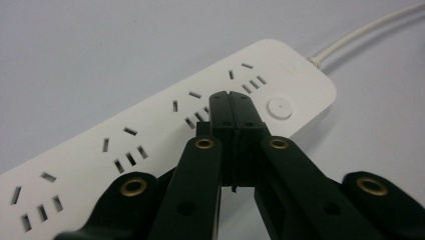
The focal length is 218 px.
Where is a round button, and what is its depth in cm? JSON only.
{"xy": [279, 107], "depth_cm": 12.9}
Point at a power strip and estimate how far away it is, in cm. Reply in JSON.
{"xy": [145, 135], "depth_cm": 11.5}
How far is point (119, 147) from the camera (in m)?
0.111
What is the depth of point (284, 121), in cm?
12.7
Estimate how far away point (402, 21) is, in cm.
23.8
